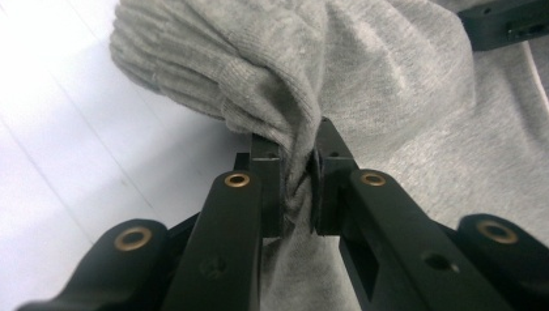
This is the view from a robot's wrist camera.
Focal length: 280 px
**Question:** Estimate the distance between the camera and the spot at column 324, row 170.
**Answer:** 84 millimetres

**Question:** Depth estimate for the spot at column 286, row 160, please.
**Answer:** 95 millimetres

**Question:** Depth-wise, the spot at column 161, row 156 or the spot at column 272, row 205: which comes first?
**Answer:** the spot at column 272, row 205

